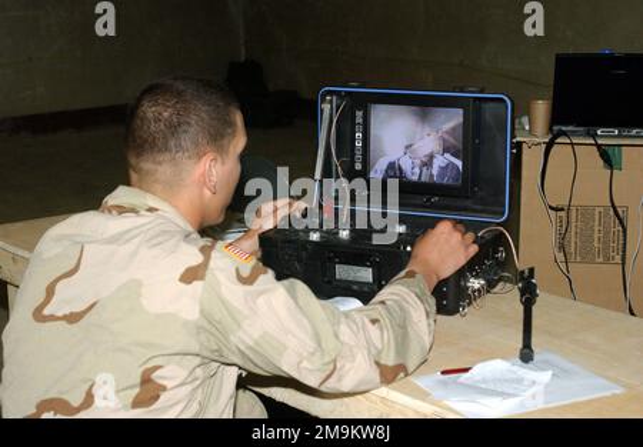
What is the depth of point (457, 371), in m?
1.837
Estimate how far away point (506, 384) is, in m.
1.766
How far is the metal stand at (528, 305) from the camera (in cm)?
195.2
